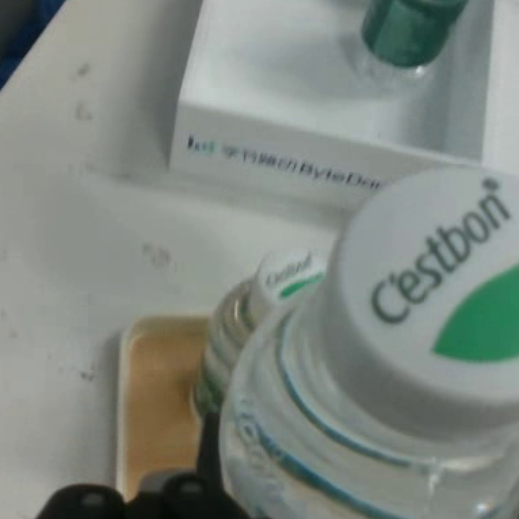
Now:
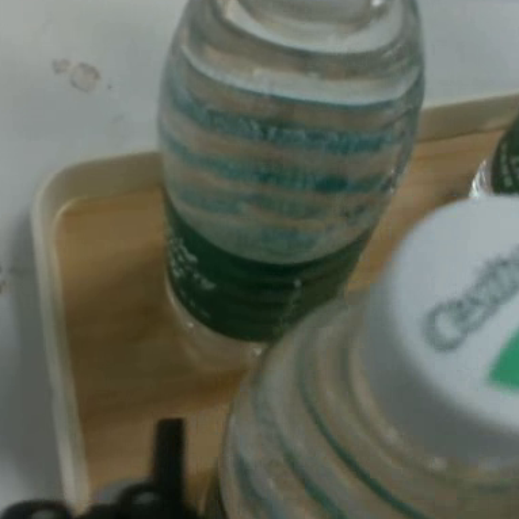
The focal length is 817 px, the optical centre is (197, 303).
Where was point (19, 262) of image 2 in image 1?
[105, 365]
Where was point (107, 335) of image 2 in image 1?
[149, 419]
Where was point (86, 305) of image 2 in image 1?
[139, 399]
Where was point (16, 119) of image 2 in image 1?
[116, 278]
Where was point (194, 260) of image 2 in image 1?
[211, 396]
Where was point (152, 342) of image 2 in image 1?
[174, 428]
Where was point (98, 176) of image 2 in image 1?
[160, 324]
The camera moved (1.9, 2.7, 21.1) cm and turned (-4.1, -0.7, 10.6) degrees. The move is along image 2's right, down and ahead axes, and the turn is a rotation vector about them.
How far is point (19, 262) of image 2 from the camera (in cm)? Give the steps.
Match in image 1: (105, 365)
Lens distortion: small
With the camera's turn undone = (105, 365) rotated by (4.1, 0.7, -10.6) degrees = (123, 322)
Disparity in x = 123 − 19 = 104 px
Pixels from centre = 123 − 197 = -74 px
Depth = (focal length × move right − pixels from centre × move ahead) / disparity = (817 × 1.9 − (-74) × 21.1) / 104 = (1552.3 − (-1561.4)) / 104 = 3113.7 / 104 = 29.9 cm
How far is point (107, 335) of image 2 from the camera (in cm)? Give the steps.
Match in image 1: (149, 419)
Lens distortion: small
With the camera's turn undone = (149, 419) rotated by (4.1, 0.7, -10.6) degrees = (176, 366)
Disparity in x = 176 − 107 = 69 px
Pixels from centre = 176 − 197 = -21 px
Depth = (focal length × move right − pixels from centre × move ahead) / disparity = (817 × 1.9 − (-21) × 21.1) / 69 = (1552.3 − (-443.1)) / 69 = 1995.4 / 69 = 28.9 cm
